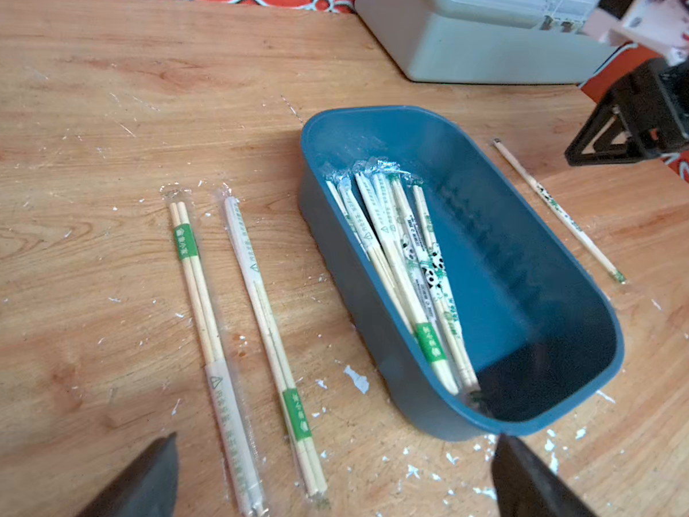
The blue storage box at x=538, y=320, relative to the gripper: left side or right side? Confirmed: right.
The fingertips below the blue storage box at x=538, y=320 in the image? Yes.
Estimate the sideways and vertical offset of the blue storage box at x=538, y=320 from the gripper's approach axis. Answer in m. It's 0.164 metres right and 0.103 metres down.
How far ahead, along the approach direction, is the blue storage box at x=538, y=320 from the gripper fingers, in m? 0.181 metres forward.
